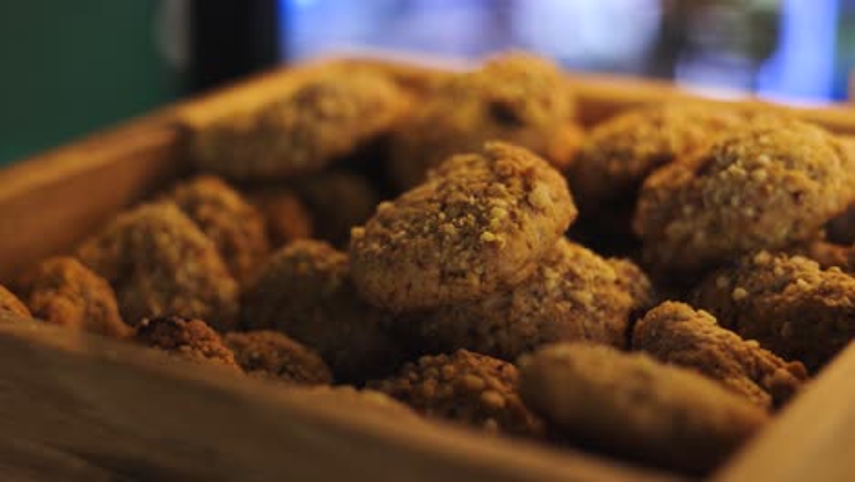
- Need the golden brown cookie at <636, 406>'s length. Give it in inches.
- 2.4 in
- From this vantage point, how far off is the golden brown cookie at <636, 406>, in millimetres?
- 437 mm
